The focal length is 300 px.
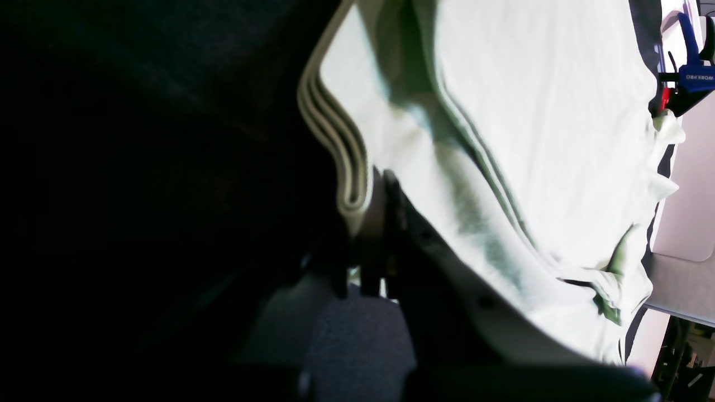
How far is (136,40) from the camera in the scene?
0.081m

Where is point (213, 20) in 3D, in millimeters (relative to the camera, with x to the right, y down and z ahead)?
(-45, -56, 91)

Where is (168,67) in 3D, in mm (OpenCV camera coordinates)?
(-56, -39, 86)

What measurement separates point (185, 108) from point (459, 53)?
0.406ft

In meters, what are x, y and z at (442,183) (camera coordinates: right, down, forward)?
(0.040, -0.010, 0.153)

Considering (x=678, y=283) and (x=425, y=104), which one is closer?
(x=425, y=104)

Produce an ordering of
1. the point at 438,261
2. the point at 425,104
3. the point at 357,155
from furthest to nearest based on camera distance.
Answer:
1. the point at 425,104
2. the point at 357,155
3. the point at 438,261

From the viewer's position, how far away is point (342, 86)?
0.362 feet

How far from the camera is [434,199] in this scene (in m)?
0.153

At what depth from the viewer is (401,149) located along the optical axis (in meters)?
0.137

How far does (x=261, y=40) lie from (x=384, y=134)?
58 millimetres

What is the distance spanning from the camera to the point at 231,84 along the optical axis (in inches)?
3.80

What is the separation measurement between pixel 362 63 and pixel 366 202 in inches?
2.19

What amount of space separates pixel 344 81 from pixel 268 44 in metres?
0.028

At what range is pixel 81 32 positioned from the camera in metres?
0.075

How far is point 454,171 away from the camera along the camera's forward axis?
15.5 centimetres

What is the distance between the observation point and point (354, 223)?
96mm

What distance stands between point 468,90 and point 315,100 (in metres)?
0.090

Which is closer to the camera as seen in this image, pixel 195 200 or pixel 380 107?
pixel 195 200

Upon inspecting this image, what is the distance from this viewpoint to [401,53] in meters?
0.128

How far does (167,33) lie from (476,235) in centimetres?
16.0

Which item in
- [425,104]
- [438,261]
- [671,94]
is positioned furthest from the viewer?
[671,94]

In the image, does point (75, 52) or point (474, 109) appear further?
point (474, 109)
